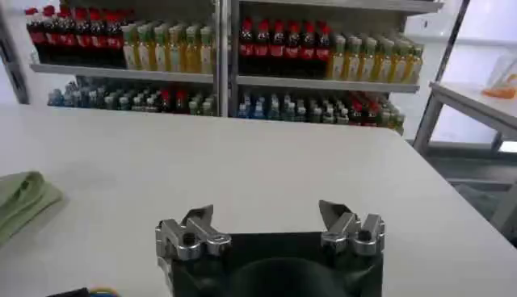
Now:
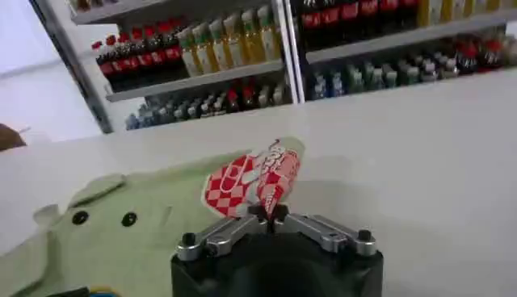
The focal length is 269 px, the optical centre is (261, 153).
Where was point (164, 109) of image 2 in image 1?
[95, 92]
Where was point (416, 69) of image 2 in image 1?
[320, 109]
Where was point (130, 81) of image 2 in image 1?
[62, 56]
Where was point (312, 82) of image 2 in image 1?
[240, 101]
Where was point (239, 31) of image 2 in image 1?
[182, 41]
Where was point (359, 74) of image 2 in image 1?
[277, 103]
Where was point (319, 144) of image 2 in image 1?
[198, 147]
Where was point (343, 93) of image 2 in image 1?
[263, 116]
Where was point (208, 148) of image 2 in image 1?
[119, 136]
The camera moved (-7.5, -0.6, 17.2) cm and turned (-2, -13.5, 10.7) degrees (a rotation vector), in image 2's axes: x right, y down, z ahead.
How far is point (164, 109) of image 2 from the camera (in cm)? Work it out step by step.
Same point in image 1: (95, 92)
Lens distortion: small
Corrected for the turn = (95, 92) rotated by (2, 13.5, -10.7) degrees = (164, 112)
Shift in y = 112 - 109 = 3 px, too small to triangulate
Depth ≈ 132.2 cm
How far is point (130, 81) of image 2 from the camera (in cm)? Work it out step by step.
Same point in image 1: (62, 56)
Lens distortion: small
Corrected for the turn = (62, 56) rotated by (2, 13.5, -10.7) degrees = (132, 88)
Shift in y = 88 - 81 = 7 px, too small to triangulate
Depth ≈ 128.3 cm
